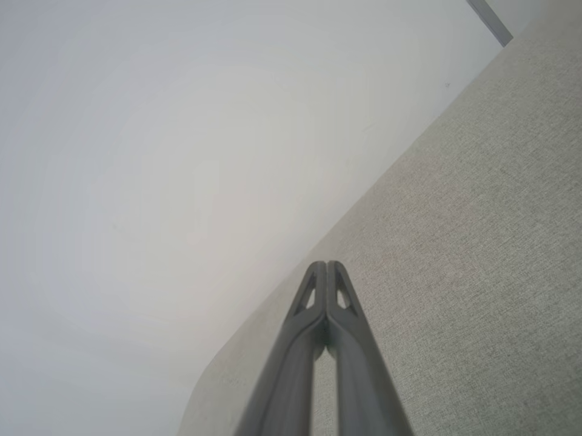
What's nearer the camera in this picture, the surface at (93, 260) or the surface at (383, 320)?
Pretty sure it's the surface at (383, 320).

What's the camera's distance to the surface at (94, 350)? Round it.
The surface at (94, 350) sits about 33 in away.

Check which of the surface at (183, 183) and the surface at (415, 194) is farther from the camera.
The surface at (183, 183) is farther.

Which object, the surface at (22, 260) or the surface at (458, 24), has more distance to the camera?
The surface at (22, 260) is the farther one.

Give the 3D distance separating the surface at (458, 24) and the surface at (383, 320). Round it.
That's roughly 20 in.

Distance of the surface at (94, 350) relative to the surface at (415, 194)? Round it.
That's roughly 37 in.

